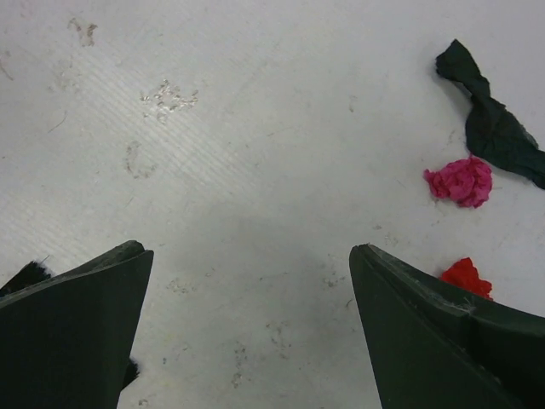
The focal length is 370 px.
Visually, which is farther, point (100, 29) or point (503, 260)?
point (503, 260)

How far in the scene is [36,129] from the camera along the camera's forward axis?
0.763 feet

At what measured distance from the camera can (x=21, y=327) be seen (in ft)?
0.220

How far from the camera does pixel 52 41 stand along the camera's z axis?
23.4 centimetres

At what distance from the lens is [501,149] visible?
0.274 m

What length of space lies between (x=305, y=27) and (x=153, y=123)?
0.125 metres

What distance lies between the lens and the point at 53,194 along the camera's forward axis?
235 mm

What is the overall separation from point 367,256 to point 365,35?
197 mm

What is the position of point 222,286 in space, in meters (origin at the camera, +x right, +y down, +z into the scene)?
(-0.034, 0.056, 0.252)

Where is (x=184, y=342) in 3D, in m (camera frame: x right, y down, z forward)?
(-0.060, 0.093, 0.248)

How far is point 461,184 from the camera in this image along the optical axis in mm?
256

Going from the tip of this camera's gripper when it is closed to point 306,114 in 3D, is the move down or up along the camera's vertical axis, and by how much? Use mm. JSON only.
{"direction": "up", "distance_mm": 81}

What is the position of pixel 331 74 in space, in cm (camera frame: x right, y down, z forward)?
(4.2, -9.2, 26.3)

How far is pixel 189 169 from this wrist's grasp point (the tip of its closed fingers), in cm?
11.7

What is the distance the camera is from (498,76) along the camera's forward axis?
11.14 inches

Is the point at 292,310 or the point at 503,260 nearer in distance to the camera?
the point at 292,310

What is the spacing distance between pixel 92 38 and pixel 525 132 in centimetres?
31.3

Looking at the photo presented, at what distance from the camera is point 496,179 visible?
0.283 m

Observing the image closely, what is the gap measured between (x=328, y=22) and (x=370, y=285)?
0.206 m

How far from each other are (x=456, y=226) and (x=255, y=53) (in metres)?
0.193

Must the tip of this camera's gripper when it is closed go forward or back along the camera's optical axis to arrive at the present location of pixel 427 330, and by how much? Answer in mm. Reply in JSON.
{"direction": "back", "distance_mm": 64}

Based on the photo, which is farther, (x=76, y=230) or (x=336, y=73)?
(x=336, y=73)

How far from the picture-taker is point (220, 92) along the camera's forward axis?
0.824 feet

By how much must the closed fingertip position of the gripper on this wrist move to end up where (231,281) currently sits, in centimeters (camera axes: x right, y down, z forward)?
(-1.9, 3.5, 10.4)

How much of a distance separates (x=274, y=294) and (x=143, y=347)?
0.095 meters
